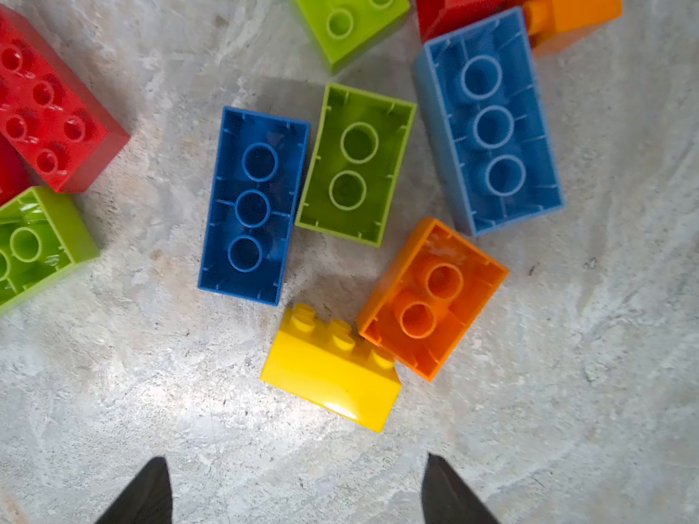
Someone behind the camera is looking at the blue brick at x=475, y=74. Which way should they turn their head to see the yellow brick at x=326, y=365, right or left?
left
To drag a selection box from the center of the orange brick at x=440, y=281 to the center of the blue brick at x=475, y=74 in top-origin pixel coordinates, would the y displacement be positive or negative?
negative
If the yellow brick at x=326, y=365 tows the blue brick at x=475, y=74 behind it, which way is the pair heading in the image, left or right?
left
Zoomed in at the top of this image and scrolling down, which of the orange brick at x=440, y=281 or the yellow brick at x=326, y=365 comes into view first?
the orange brick
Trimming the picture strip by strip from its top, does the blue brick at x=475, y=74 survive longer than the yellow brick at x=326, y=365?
no
